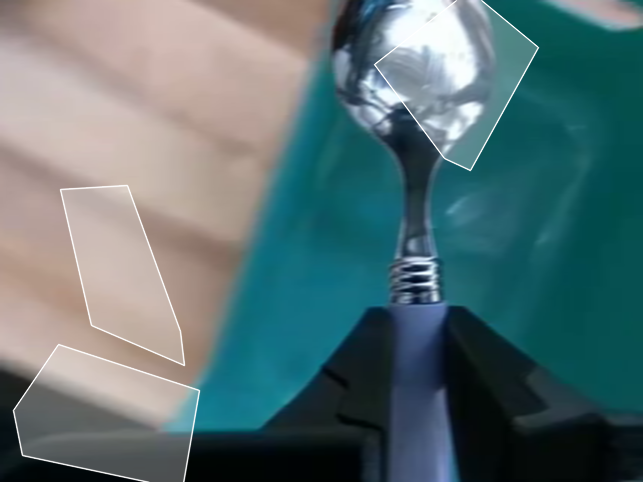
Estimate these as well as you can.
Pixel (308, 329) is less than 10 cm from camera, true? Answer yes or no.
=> no
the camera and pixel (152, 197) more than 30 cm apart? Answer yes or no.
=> no
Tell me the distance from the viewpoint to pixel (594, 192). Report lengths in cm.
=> 20.7 cm
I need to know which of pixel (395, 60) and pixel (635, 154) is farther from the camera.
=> pixel (635, 154)
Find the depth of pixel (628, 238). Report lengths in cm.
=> 18.2 cm
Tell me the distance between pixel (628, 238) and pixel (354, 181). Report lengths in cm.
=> 11.7 cm
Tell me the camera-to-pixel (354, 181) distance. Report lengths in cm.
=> 21.9 cm
